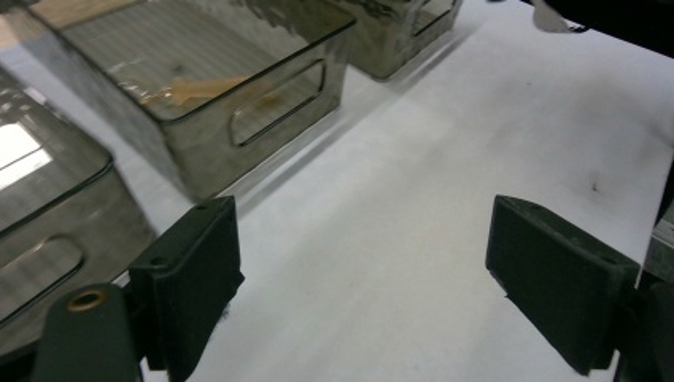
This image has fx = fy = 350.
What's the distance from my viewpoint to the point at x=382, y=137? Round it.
Roughly 28 cm.
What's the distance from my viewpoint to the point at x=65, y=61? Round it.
Roughly 23 cm.
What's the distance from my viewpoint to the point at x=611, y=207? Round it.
Roughly 26 cm.
